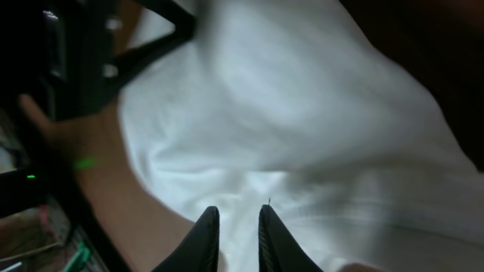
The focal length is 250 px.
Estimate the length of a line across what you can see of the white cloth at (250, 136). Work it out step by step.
Physical size: about 28.8 cm
Edge pixels: (124, 136), (452, 136)
Size in pixels = 452 - 124 = 328 px
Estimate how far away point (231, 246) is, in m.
0.222
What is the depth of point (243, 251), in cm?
21.7
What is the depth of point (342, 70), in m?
0.151
